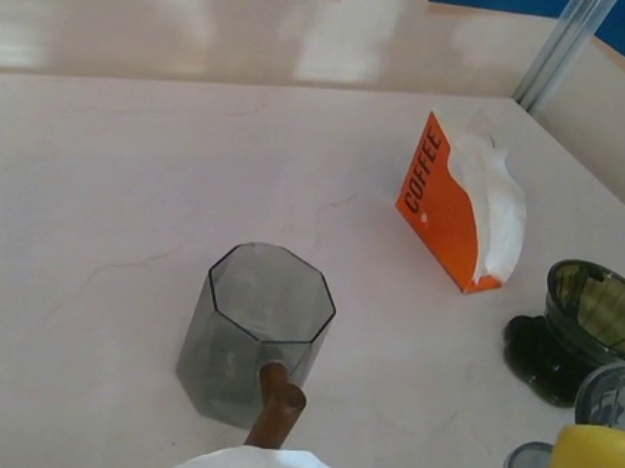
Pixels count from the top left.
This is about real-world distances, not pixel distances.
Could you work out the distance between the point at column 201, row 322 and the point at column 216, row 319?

Best guess: 2.6 cm.

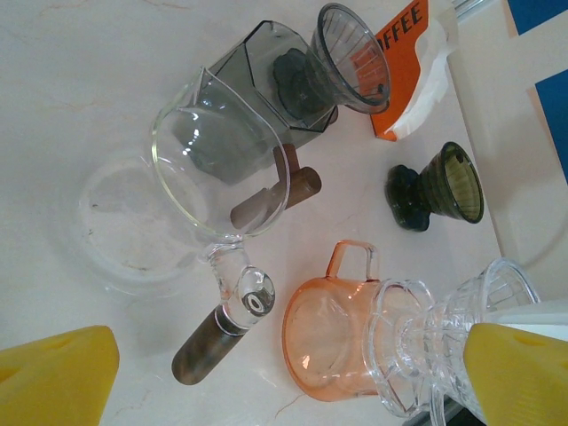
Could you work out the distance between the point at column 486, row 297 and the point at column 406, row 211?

Best guess: 26.9 cm.

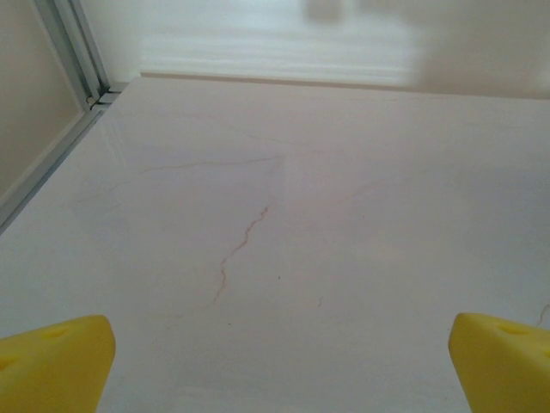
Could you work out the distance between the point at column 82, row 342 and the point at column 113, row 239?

Best guess: 19.6 cm.

